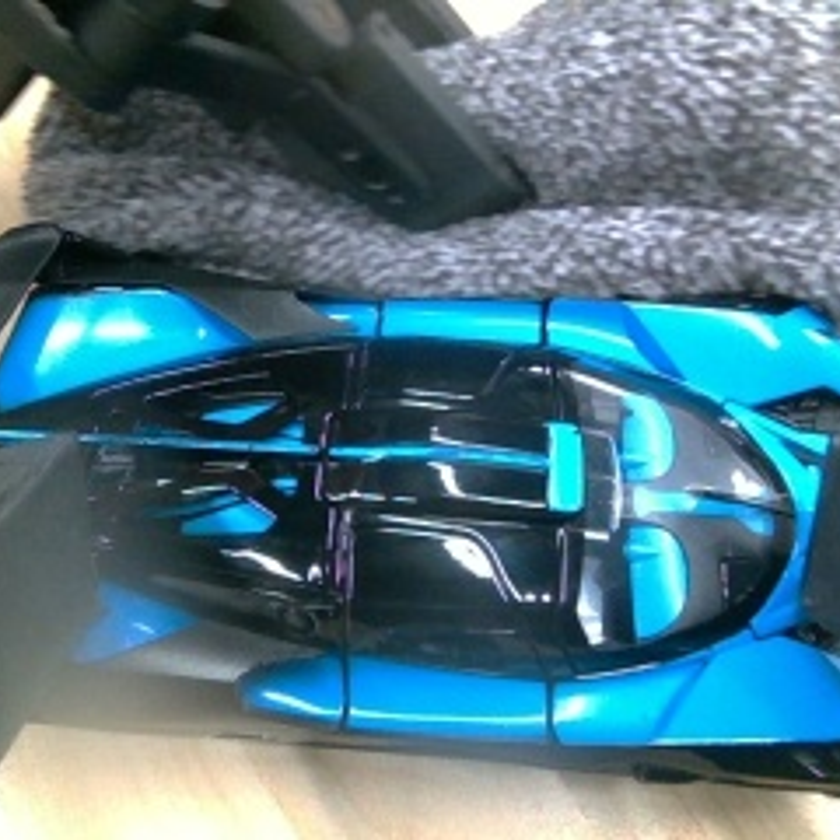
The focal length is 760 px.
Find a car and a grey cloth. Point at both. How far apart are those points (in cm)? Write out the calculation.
Car: at (456, 505), depth ~ 9.0 cm
Grey cloth: at (694, 124), depth ~ 10.8 cm
Difference across the image ~ 6.3 cm
Depth difference = 10.8 - 9.0 = 1.8 cm
Total distance = sqrt(difference across the image**2 + depth difference**2) = sqrt(6.3**2 + 1.8**2) = 6.6 cm
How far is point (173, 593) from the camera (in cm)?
9.5
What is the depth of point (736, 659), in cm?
9.2
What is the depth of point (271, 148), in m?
0.11
